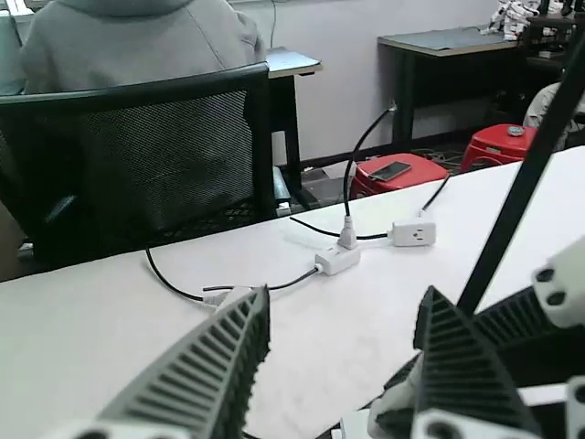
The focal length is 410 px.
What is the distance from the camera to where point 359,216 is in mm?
483

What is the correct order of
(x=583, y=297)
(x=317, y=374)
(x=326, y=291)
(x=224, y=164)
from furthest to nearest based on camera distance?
(x=224, y=164)
(x=326, y=291)
(x=317, y=374)
(x=583, y=297)

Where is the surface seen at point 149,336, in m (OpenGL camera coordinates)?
(-0.115, -0.105, -0.358)

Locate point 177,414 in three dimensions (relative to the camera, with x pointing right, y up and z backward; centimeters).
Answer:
(-2.1, -4.0, -8.3)

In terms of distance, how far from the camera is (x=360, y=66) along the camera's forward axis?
5.677ft

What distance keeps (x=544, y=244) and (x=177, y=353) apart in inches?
17.17

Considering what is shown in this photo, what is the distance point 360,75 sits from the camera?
174.9cm

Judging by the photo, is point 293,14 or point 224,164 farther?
point 293,14

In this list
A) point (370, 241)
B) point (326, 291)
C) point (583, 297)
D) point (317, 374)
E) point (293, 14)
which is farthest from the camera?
point (293, 14)

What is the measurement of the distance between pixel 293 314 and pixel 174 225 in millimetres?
362

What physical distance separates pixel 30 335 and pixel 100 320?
0.193 feet

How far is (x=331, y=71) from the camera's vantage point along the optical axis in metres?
1.71

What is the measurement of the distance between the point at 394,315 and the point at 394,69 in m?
1.63

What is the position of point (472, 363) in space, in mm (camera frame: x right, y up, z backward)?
(42, -33, -94)

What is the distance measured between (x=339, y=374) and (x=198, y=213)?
16.60 inches

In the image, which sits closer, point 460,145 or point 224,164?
point 224,164

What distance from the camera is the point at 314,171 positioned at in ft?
5.40

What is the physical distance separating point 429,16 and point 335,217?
1561 mm

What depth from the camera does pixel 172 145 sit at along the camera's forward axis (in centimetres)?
60.9

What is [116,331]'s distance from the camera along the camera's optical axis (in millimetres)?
364

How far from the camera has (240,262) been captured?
42.9 centimetres

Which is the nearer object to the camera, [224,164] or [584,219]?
[584,219]

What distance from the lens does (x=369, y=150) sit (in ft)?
6.36
